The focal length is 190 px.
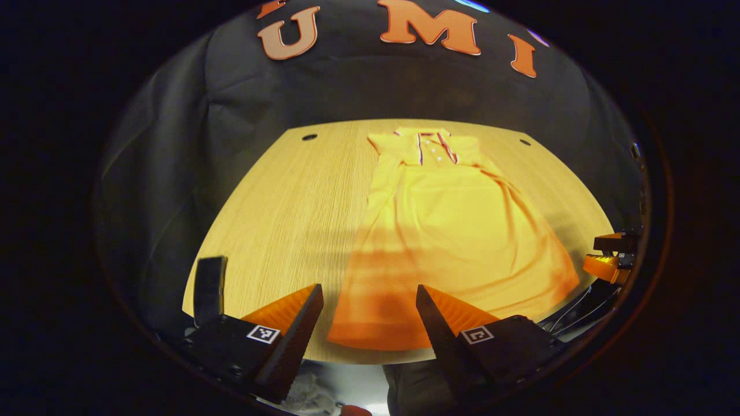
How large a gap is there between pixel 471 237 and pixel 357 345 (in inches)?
8.91

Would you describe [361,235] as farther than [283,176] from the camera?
No

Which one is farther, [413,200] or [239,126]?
[239,126]

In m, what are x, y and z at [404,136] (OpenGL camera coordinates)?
(0.108, 0.257, -0.510)

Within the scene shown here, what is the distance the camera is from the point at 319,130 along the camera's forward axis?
0.620m

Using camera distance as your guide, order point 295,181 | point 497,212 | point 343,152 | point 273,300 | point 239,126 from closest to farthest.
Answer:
point 273,300
point 497,212
point 295,181
point 343,152
point 239,126

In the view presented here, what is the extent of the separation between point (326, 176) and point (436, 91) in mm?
568

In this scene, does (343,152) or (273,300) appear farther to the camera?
(343,152)

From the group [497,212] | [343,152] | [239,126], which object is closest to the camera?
[497,212]

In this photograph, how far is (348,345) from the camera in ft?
0.504

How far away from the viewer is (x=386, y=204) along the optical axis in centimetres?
30.7

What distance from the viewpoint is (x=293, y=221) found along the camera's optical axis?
0.299 meters

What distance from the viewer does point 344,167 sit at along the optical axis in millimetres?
410

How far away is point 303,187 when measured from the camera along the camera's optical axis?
36.5 centimetres

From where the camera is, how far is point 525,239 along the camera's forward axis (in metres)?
0.222

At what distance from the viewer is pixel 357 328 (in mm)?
169

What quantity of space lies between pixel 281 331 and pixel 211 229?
364mm

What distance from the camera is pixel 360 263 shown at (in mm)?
233

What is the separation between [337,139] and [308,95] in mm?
285

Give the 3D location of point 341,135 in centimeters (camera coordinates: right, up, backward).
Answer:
(-9.0, 28.6, -56.0)

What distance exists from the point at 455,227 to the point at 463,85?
66.1 centimetres

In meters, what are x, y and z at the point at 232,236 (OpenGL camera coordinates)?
(-0.257, -0.054, -0.276)

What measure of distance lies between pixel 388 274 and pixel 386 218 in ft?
0.332
